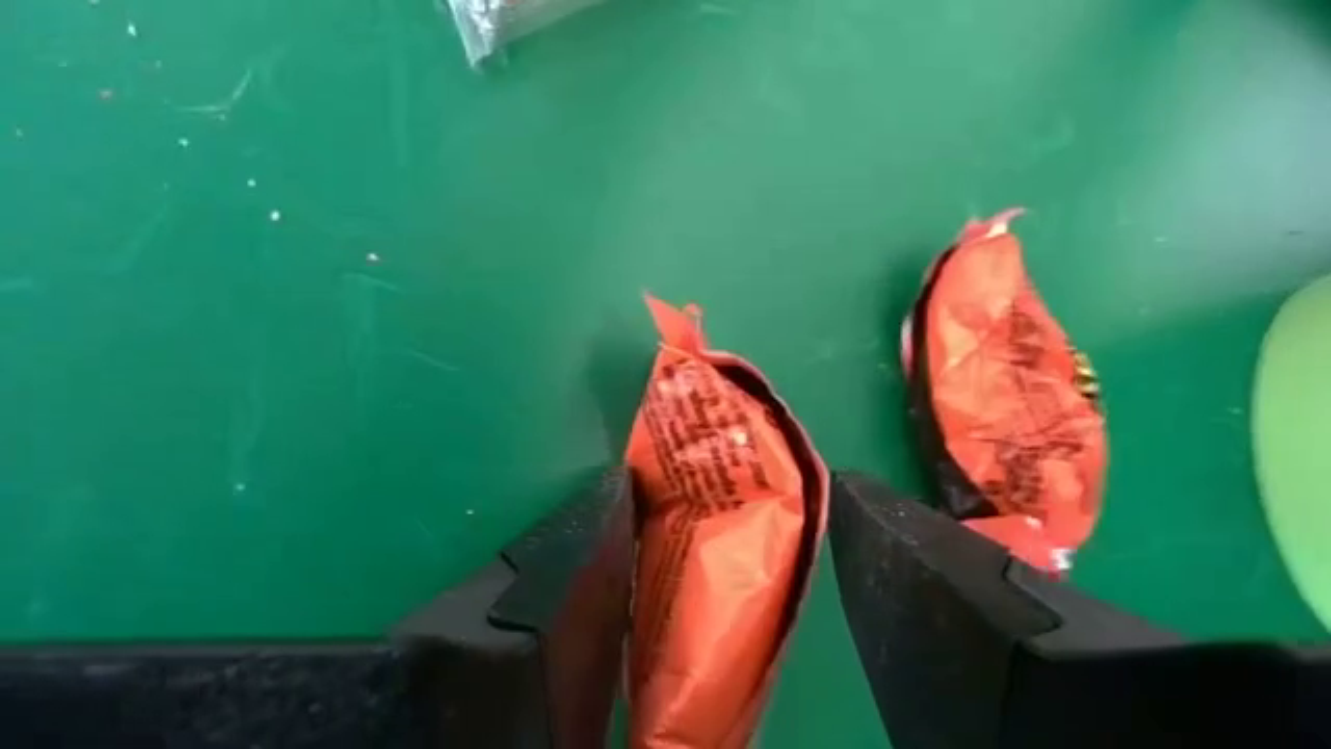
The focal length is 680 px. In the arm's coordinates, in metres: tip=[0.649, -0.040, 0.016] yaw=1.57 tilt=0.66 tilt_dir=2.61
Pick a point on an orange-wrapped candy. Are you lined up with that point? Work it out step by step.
Orange-wrapped candy: pixel (716, 500)
Going straight down, the gripper lands at: (733, 498)
Gap right in the image ≈ -0.009 m
Gap up in the image ≈ -0.001 m
Image right, in the arm's axes = (cos(yaw), sin(yaw)) = (cos(1.57), sin(1.57)) = (0.001, 1.000)
Image up, in the arm's axes = (-sin(yaw), cos(yaw)) = (-1.000, 0.001)
Move = gap right × image right + gap up × image up = -0.009 × (0.001, 1.000) + (-0.001) × (-1.000, 0.001) = (0.001, -0.009) m
Target = tip + move = (0.649, -0.040) + (0.001, -0.009) = (0.650, -0.049) m
Distance to move = √(0.001² + (-0.009)²) = 0.009 m
Lined up (within 0.02 m)? 0.009 < 0.02, so yes
